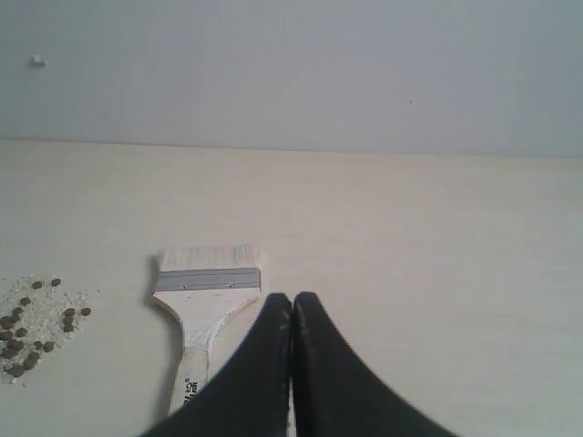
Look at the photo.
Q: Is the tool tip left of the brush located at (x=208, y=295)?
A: No.
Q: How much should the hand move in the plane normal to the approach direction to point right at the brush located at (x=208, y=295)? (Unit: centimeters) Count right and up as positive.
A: [-7.2, -14.8]
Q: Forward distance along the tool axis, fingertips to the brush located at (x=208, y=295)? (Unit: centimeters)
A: 25.0
